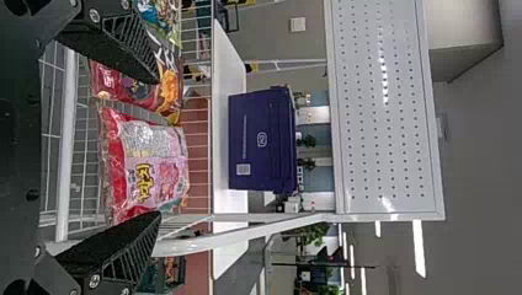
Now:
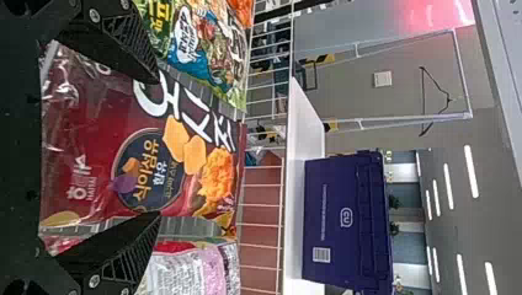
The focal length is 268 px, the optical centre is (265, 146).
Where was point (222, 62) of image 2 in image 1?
[165, 11]
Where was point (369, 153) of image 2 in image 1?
[280, 88]
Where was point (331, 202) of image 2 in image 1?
[250, 128]
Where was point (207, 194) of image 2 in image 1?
[165, 96]
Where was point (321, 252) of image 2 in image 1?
[243, 167]
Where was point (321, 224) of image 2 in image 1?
[243, 146]
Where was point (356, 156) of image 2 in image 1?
[269, 91]
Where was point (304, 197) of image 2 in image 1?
[229, 126]
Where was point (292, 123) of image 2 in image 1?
[216, 63]
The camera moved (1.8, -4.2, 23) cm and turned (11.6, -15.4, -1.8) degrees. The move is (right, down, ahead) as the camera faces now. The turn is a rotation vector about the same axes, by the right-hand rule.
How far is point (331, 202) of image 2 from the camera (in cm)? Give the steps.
Match in image 1: (250, 128)
Lens distortion: small
Corrected for the turn = (250, 128) rotated by (-11.6, 15.4, 1.8) degrees = (323, 184)
Disparity in y = 184 − 202 = -18 px
Pixels from centre = 184 − 146 = 38 px
Depth = (focal length × move down − pixels from centre × move ahead) ÷ disparity = (268 × (-4.2) − 38 × 23) ÷ (-18) = (-1125.6 − 874) ÷ (-18) = -1999.6 ÷ (-18) = 111.1 cm
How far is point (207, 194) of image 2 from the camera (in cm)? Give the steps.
Match in image 1: (165, 96)
Lens distortion: small
Corrected for the turn = (165, 96) rotated by (-11.6, 15.4, 1.8) degrees = (243, 151)
Disparity in y = 151 − 194 = -43 px
Pixels from centre = 151 − 146 = 5 px
Depth = (focal length × move down − pixels from centre × move ahead) ÷ disparity = (268 × (-4.2) − 5 × 23) ÷ (-43) = (-1125.6 − 115) ÷ (-43) = -1240.6 ÷ (-43) = 28.9 cm
